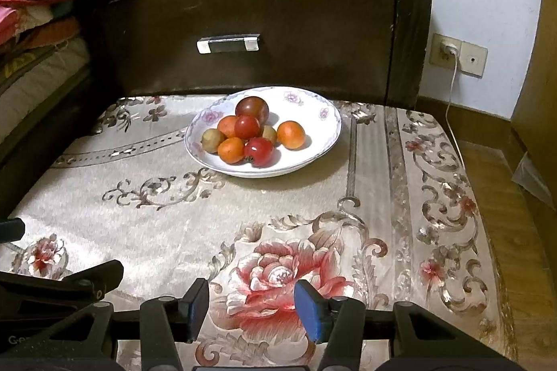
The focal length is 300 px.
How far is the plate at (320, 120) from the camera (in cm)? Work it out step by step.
Real size ≈ 17.8 cm
Opposite edges: (184, 140), (341, 124)
Apparent size = sqrt((341 - 184)^2 + (140 - 124)^2) = 158 px
Distance = focal length * real size / apparent size = 300 * 17.8 / 158 = 33.8 cm
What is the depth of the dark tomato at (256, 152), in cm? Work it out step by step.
Real size ≈ 2.9 cm
Opposite edges: (244, 152), (272, 152)
Apparent size = 272 - 244 = 28 px
Distance = focal length * real size / apparent size = 300 * 2.9 / 28 = 31.1 cm
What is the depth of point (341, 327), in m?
0.076
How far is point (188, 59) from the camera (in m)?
0.408
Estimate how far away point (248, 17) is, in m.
0.336
